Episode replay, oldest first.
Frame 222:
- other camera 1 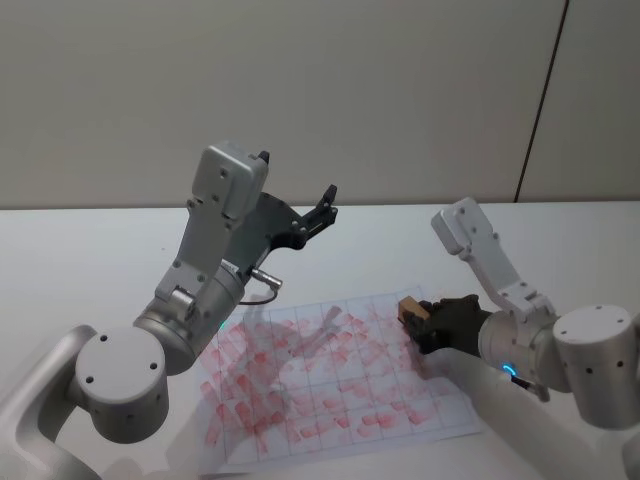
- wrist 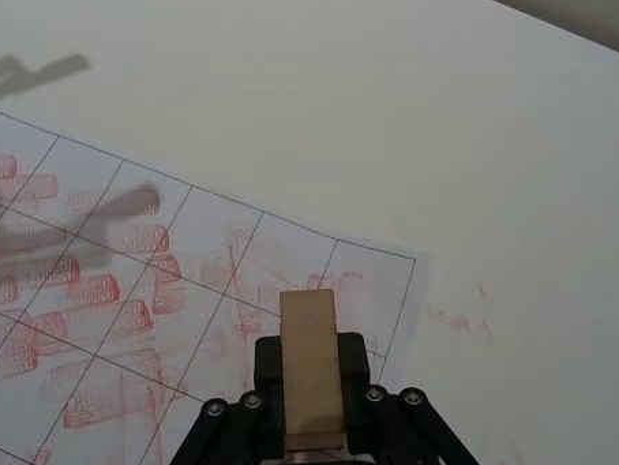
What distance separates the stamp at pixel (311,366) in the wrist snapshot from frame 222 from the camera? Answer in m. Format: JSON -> {"result_m": 0.161}
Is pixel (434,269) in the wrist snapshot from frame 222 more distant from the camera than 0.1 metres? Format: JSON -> {"result": true}
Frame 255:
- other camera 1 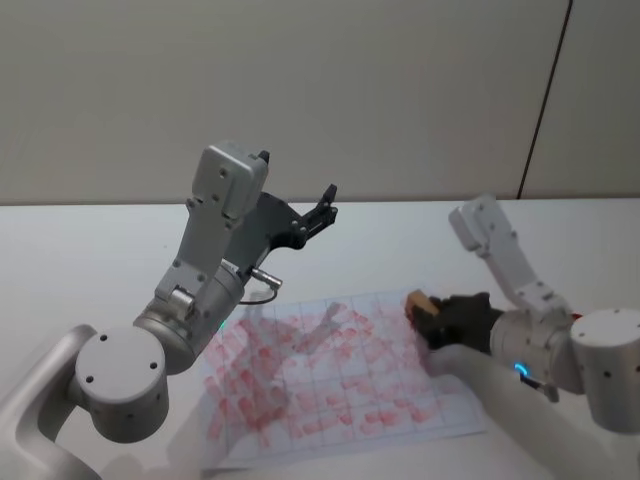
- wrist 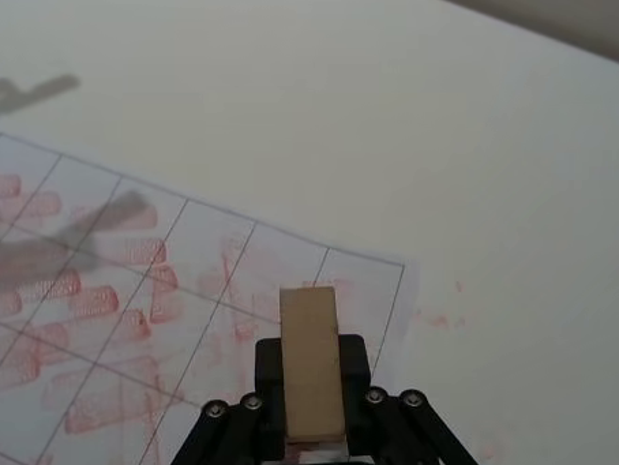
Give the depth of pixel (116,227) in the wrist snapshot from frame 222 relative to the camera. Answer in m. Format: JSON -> {"result_m": 0.215}
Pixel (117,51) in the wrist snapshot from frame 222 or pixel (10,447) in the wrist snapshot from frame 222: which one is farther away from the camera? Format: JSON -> {"result": "pixel (117,51) in the wrist snapshot from frame 222"}
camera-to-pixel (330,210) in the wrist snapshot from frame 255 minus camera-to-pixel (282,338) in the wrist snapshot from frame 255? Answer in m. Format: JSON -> {"result_m": 0.074}
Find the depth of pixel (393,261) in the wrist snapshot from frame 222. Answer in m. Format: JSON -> {"result_m": 0.220}
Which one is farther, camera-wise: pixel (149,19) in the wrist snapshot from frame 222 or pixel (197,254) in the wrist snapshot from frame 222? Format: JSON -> {"result": "pixel (149,19) in the wrist snapshot from frame 222"}
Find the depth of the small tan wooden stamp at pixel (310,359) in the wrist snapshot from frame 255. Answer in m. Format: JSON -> {"result_m": 0.162}
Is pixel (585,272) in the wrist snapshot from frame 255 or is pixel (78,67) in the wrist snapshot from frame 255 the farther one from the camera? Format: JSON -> {"result": "pixel (78,67) in the wrist snapshot from frame 255"}
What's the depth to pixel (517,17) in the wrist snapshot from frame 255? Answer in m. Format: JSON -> {"result_m": 0.304}
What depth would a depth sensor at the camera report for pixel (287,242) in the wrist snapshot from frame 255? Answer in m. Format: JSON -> {"result_m": 0.232}
